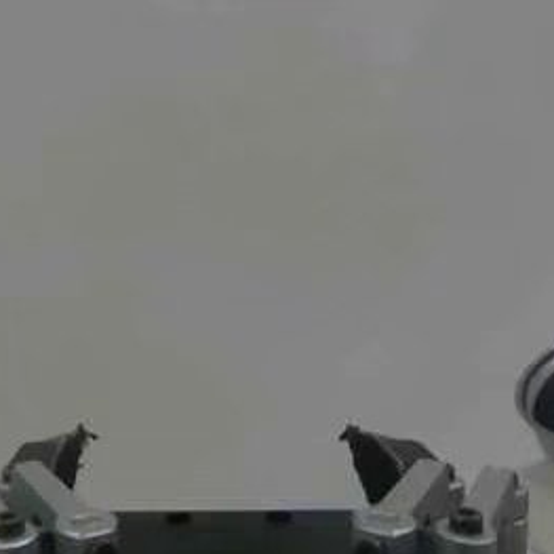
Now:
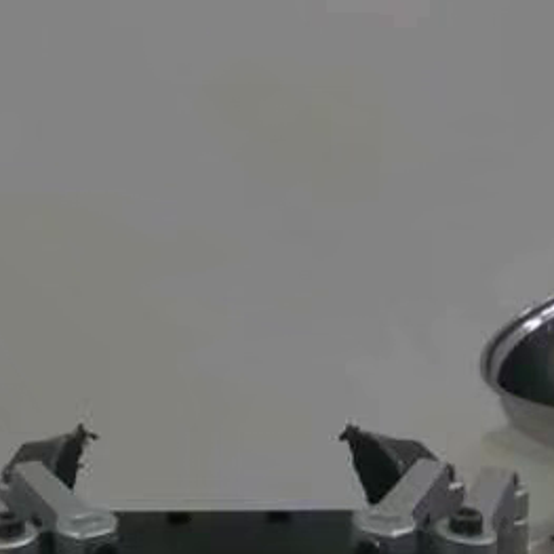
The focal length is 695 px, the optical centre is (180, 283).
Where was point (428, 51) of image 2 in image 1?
[455, 81]
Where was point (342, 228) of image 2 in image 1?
[370, 255]
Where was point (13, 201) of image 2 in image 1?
[47, 227]
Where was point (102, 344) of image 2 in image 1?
[132, 368]
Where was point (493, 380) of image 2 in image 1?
[529, 414]
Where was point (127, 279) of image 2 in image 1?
[158, 304]
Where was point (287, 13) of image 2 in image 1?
[316, 45]
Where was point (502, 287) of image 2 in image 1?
[529, 313]
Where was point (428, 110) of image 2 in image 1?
[455, 139]
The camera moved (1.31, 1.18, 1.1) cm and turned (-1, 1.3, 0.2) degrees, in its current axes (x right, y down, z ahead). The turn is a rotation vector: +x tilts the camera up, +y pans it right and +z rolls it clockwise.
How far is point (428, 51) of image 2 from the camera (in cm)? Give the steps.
Same point in image 1: (455, 81)
Lens distortion: small
Without the rotation = (455, 81) rotated by (1, -1.3, -0.2) degrees = (438, 69)
Disparity in y = 69 - 51 = 18 px
Pixels from centre = 69 - 283 = -214 px
Depth = (focal length * move down - pixels from centre * move ahead) / disparity = (695 * 1.18 - (-214) * 1.1) / 18 = (820.1 - (-235.4)) / 18 = 1055.5 / 18 = 58.6 cm
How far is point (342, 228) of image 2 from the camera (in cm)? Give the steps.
Same point in image 1: (370, 255)
Lens distortion: small
Without the rotation = (370, 255) rotated by (1, -1.3, -0.2) degrees = (353, 242)
Disparity in y = 242 - 228 = 14 px
Pixels from centre = 242 - 283 = -41 px
Depth = (focal length * move down - pixels from centre * move ahead) / disparity = (695 * 1.18 - (-41) * 1.1) / 14 = (820.1 - (-45.1)) / 14 = 865.2 / 14 = 61.8 cm
